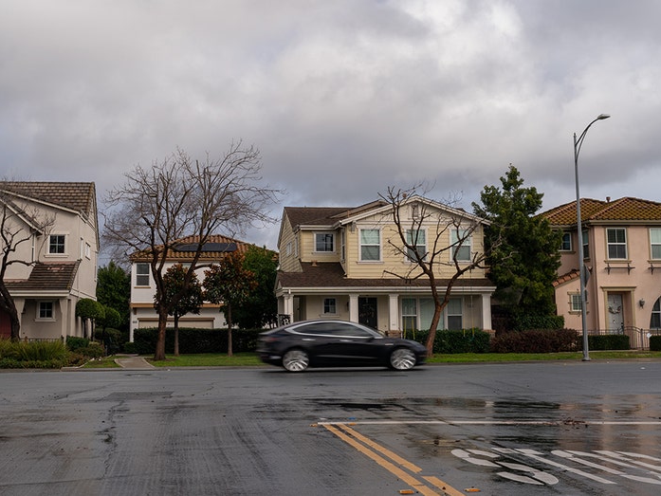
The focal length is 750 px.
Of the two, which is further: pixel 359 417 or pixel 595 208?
pixel 595 208

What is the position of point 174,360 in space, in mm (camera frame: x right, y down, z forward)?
(-6082, 4387, 28842)

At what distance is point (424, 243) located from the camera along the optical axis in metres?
36.9

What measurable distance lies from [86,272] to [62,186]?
486 centimetres

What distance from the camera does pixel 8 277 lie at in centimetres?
3330

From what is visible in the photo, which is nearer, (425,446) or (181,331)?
(425,446)

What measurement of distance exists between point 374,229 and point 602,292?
11802 mm

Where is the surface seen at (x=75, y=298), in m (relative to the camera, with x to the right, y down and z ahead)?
(-12.56, 2.48, 36.37)

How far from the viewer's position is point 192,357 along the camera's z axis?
106 ft

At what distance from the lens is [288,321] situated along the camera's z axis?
33.5m

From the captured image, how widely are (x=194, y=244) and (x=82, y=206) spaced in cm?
1131

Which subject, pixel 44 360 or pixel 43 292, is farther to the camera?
pixel 43 292

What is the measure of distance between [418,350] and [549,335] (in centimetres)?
1304

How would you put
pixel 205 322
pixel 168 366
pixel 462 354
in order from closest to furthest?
pixel 168 366, pixel 462 354, pixel 205 322

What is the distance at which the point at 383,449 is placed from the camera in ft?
27.5

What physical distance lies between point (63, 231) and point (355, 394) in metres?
25.2

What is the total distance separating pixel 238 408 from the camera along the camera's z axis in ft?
40.2

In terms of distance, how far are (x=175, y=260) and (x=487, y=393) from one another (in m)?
36.4

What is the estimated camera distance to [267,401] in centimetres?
1326

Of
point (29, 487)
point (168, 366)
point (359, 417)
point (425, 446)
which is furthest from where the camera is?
point (168, 366)

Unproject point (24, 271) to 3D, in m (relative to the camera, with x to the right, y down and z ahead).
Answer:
(-14.01, 1.09, 33.69)

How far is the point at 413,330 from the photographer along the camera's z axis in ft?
113

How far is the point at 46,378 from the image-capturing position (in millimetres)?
19471
